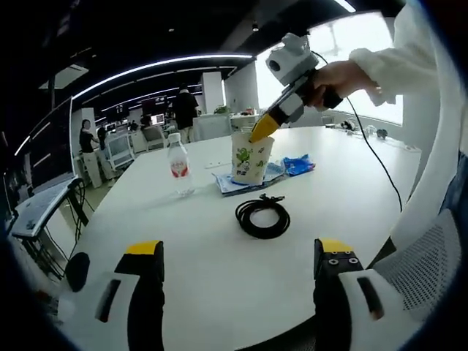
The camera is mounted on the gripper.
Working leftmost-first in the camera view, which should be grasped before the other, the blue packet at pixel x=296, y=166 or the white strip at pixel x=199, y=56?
the white strip

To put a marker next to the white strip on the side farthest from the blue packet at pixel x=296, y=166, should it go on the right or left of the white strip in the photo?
left

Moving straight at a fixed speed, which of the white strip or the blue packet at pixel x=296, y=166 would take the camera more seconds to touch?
the white strip

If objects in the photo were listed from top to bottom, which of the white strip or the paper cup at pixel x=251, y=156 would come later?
the paper cup

